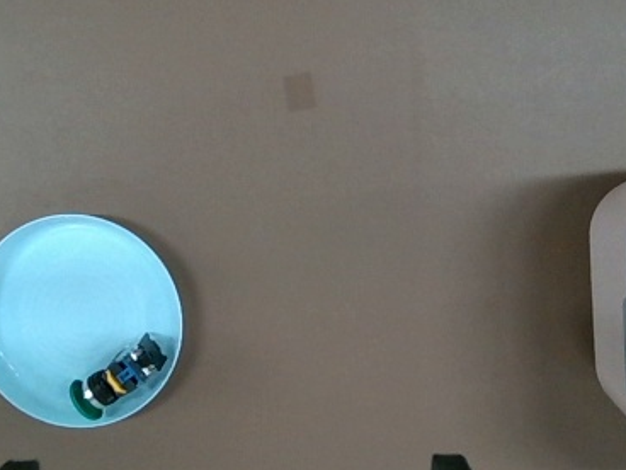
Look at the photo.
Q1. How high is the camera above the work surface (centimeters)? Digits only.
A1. 55.5

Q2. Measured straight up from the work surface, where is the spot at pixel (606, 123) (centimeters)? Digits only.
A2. 0.0

